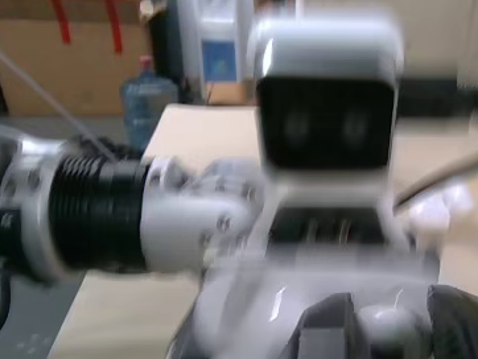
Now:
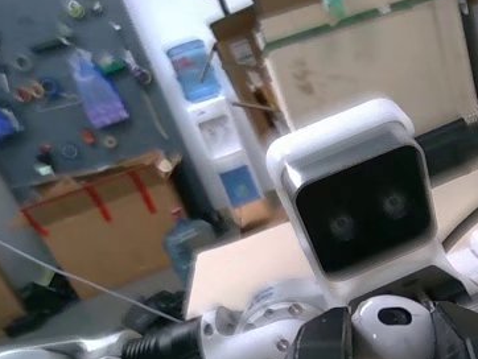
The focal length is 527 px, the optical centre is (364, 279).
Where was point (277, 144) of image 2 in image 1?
moved
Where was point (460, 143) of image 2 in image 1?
moved
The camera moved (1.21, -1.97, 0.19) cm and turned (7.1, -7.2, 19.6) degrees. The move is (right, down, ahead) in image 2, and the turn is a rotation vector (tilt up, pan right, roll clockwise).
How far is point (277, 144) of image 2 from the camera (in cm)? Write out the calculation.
Same point in image 1: it moved, so can't triangulate
Estimated depth ~ 16.6 cm
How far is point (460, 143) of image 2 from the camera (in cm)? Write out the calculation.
Same point in image 1: it moved, so can't triangulate
Estimated depth ~ 18.0 cm
